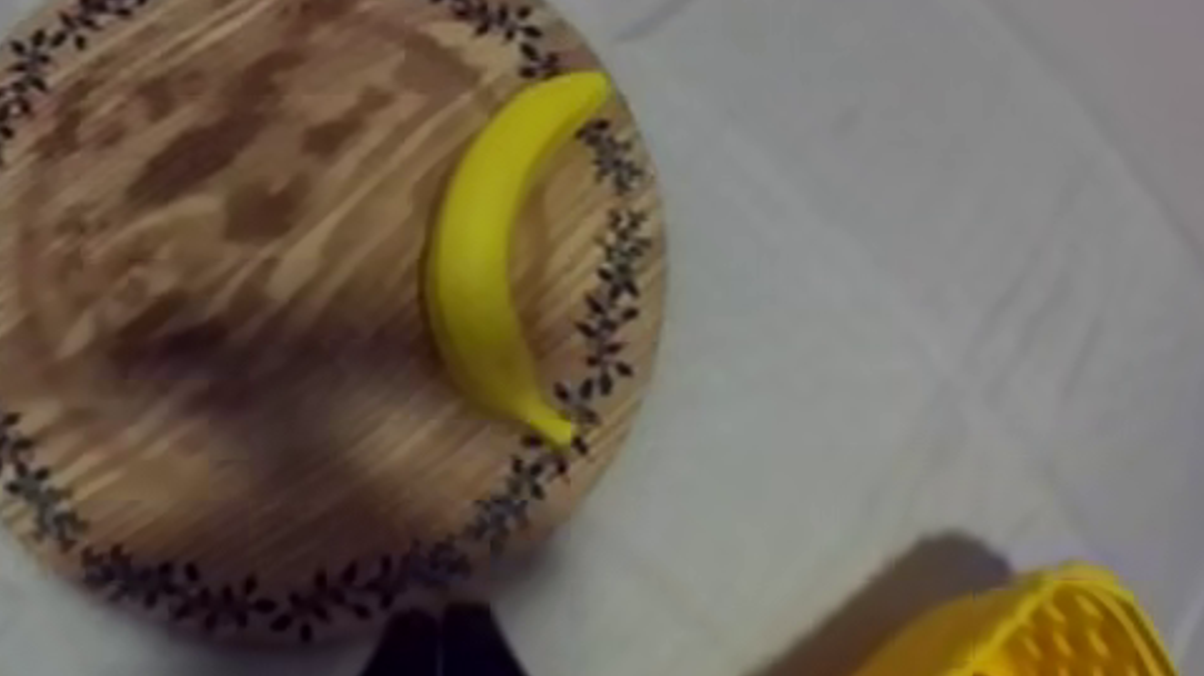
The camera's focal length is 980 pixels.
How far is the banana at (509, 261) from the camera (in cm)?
37.3
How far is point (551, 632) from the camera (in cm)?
37.6
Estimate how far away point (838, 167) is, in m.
0.42
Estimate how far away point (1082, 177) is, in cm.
44.3
